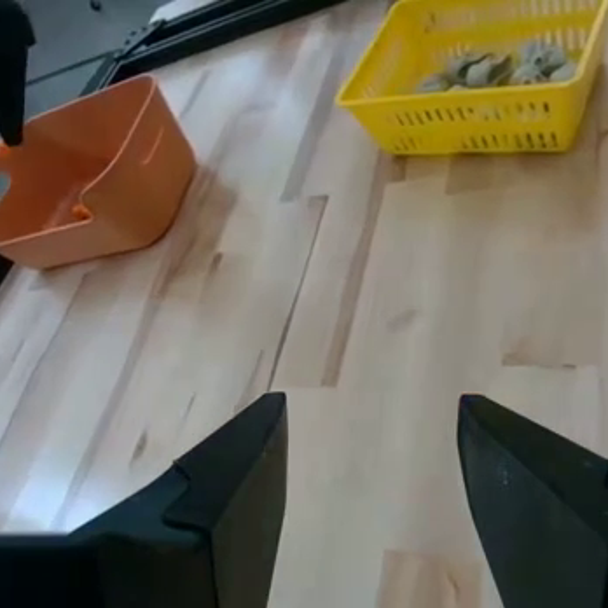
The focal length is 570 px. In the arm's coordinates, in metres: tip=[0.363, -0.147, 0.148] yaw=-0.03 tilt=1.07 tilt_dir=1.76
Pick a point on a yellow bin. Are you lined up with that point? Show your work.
Yellow bin: pixel (514, 119)
Where the gripper would land, going straight down: (499, 599)
Gap right in the picture: about 0.061 m
Gap up in the picture: about 0.235 m
Picture right, in the arm's axes = (cos(yaw), sin(yaw)) = (cos(-0.03), sin(-0.03)) = (1.000, -0.030)
Picture up, in the arm's axes = (-sin(yaw), cos(yaw)) = (0.030, 1.000)
Move = gap right * picture right + gap up * picture up = 0.061 * (1.000, -0.030) + 0.235 * (0.030, 1.000) = (0.068, 0.233) m
New position = tip + move = (0.363, -0.147) + (0.068, 0.233) = (0.431, 0.086) m
Distance to move = sqrt(0.068^2 + 0.233^2) = 0.243 m
Lined up (within 0.02 m)? 0.243 >= 0.02, so no
